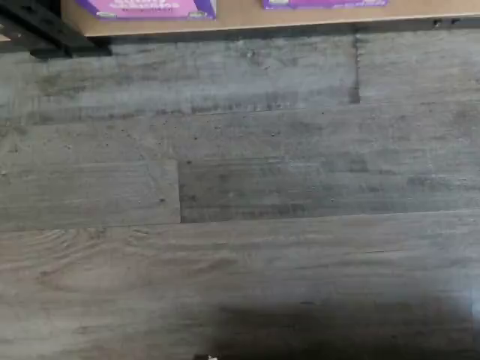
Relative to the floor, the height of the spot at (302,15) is 7 centimeters.
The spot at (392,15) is 6 centimeters above the floor.
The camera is 59 centimeters above the floor.
